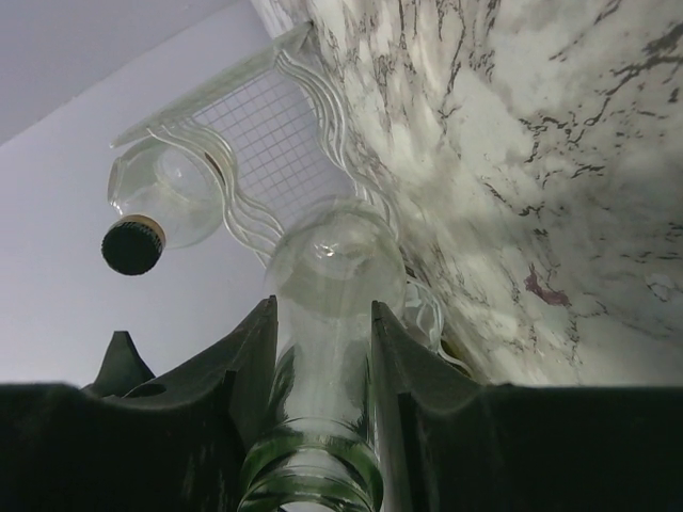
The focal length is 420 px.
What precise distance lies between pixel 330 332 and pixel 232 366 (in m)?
0.065

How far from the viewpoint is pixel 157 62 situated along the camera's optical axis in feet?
2.318

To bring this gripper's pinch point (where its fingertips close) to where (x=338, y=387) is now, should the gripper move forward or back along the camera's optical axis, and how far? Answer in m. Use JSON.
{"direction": "back", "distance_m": 0.022}

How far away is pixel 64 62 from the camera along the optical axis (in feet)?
2.097

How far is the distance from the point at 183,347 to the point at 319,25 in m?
0.600

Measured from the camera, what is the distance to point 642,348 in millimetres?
92

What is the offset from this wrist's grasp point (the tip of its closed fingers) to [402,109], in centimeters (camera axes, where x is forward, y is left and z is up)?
(2.3, -3.0, 8.1)

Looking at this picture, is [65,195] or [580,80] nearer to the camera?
[580,80]

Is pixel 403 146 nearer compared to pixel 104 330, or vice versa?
pixel 403 146

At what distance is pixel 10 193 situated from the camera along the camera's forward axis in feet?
2.353

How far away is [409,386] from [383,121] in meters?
0.168

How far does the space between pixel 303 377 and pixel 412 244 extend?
0.242 metres

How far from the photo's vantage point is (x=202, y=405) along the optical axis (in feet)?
0.215

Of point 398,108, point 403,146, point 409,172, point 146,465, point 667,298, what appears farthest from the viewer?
point 409,172

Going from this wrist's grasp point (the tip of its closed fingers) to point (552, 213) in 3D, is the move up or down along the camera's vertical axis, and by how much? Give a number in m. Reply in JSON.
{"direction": "up", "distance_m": 0.030}

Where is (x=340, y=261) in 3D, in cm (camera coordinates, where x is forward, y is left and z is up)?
(19.3, 0.2, -0.1)

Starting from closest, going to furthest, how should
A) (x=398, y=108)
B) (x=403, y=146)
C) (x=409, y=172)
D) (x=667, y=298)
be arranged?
(x=667, y=298) → (x=398, y=108) → (x=403, y=146) → (x=409, y=172)

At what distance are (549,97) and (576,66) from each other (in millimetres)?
11

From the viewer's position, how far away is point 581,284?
10.4cm

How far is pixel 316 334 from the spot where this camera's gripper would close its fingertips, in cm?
0.9

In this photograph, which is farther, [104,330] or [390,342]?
[104,330]

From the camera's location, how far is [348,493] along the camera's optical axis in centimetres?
9.7

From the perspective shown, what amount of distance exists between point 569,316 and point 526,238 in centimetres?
2.6

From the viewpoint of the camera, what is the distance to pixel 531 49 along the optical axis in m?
0.074

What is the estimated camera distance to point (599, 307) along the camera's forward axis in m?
0.102

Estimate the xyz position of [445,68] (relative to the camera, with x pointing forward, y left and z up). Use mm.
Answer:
(113, -27, 52)

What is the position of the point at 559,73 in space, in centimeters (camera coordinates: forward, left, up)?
(7.1, -3.7, 3.2)
